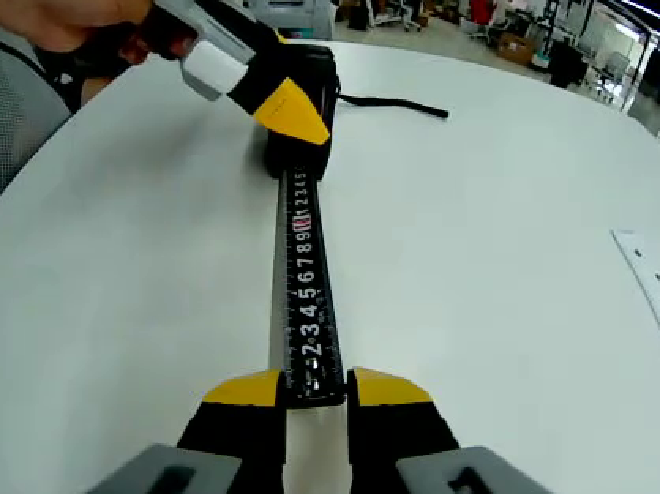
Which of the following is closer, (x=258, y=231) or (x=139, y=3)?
(x=139, y=3)

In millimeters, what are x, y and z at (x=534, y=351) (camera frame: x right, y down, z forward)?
(116, 62, 159)

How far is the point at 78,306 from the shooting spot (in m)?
0.147

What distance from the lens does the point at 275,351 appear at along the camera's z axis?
5.96 inches

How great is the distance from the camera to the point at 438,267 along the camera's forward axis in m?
0.194

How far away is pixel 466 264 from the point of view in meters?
0.198

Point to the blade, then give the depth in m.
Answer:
[307,283], 0.157 m

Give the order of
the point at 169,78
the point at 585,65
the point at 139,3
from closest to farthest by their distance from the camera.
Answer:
the point at 139,3 → the point at 169,78 → the point at 585,65

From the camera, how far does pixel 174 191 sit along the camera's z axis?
0.706 feet

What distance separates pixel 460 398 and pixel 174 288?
0.156m

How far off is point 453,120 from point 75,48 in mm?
352

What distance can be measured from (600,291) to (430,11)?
5.687m

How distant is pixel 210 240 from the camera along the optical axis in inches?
7.49

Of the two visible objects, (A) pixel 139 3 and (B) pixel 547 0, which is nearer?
(A) pixel 139 3

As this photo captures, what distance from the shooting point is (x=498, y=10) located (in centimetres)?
360.9

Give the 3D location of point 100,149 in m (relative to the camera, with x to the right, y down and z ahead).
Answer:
(-0.210, -0.084, 0.243)

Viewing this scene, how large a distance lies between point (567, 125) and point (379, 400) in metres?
0.515

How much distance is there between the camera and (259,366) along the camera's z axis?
0.145 m
